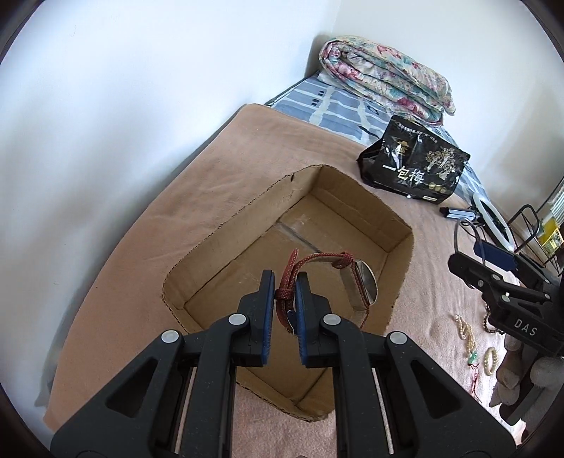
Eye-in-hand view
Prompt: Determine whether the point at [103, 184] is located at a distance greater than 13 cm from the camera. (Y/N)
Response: Y.

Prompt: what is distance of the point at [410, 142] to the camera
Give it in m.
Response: 0.33 m.

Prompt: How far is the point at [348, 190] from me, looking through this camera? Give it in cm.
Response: 29 cm.

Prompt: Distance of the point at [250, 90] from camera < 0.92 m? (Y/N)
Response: Y.

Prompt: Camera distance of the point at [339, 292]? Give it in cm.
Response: 24 cm.

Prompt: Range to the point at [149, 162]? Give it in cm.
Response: 26 cm.

